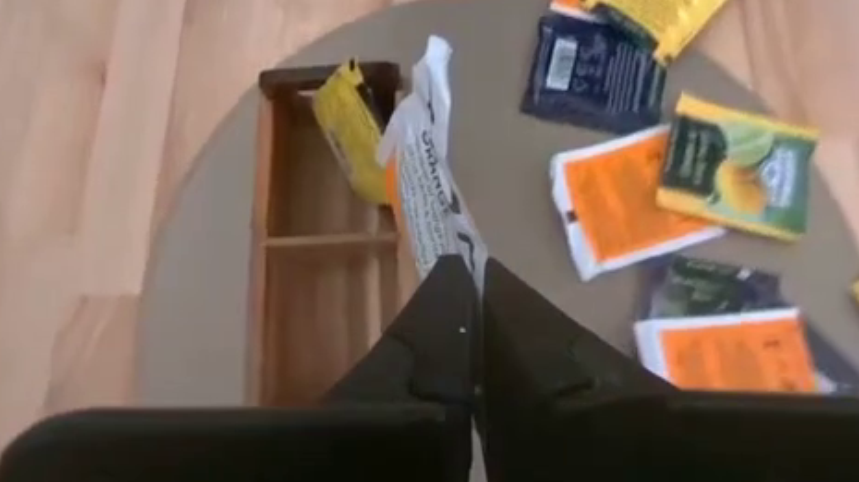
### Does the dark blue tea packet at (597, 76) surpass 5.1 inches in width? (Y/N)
N

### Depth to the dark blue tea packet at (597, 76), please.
0.339 meters

